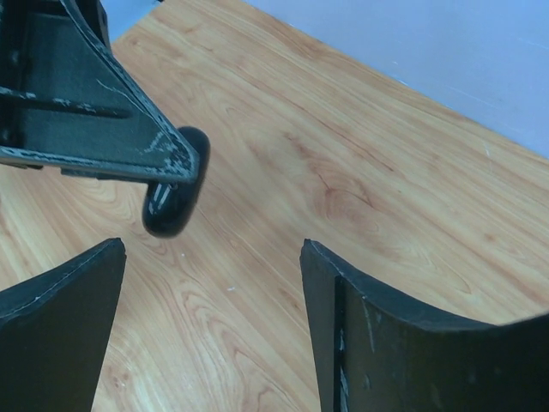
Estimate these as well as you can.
Where does the black earbud sit, left or right, with respect to the gripper? Answer in JSON. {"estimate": "left"}
How far must I push the gripper forward so the fingertips line up with the black earbud? Give it in metres. Answer in JSON. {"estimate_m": 0.020}
